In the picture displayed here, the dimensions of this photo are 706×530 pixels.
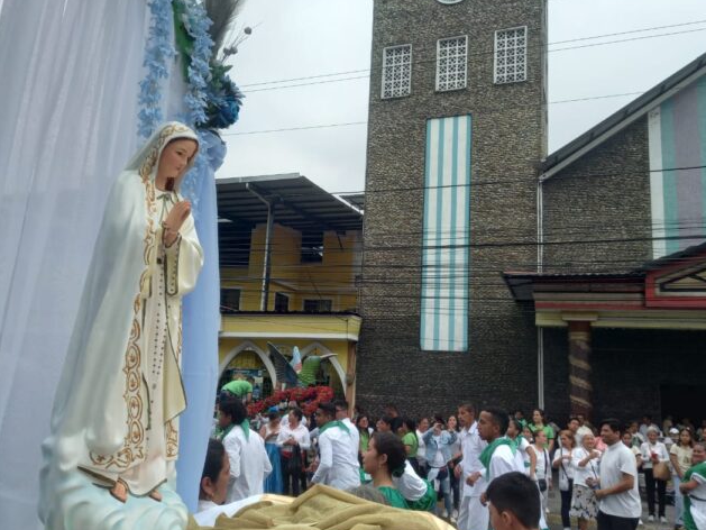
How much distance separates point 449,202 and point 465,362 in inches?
180

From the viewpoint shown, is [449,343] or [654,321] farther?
[449,343]

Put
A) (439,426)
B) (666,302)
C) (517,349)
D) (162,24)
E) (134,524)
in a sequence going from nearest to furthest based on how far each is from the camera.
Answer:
(134,524) → (162,24) → (439,426) → (666,302) → (517,349)

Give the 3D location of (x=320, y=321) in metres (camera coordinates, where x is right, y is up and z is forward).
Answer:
(-0.92, -1.60, 17.62)

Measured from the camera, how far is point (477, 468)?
6.60 m

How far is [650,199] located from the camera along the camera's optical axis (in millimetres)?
16581

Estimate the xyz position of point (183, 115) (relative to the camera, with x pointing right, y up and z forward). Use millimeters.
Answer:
(-910, 803, 3346)

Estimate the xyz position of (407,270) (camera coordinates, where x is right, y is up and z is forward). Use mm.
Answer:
(1565, -148, 17903)

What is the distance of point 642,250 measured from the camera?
54.0ft

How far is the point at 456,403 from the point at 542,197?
622 cm

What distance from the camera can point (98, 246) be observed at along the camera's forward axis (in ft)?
6.86

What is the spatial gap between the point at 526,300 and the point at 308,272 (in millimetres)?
8748

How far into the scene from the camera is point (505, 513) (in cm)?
271

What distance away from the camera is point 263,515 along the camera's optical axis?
220 centimetres

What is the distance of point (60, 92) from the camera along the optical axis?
8.16ft

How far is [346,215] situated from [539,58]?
756 cm

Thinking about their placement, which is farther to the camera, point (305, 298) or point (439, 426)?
point (305, 298)

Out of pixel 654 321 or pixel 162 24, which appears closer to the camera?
pixel 162 24

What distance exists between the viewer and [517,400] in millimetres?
16138

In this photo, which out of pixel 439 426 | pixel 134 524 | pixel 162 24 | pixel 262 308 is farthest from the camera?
pixel 262 308

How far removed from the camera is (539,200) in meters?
17.6

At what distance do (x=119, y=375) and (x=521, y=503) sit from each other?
1.77 meters

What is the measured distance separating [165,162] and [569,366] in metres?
14.4
